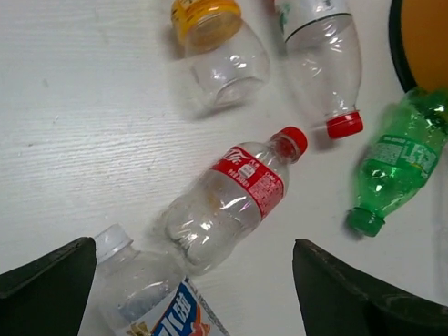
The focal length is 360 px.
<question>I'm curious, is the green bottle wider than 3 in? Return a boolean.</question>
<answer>false</answer>
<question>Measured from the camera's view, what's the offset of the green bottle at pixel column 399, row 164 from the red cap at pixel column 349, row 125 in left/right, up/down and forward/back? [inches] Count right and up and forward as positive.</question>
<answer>(2.0, -1.4, 0.4)</answer>
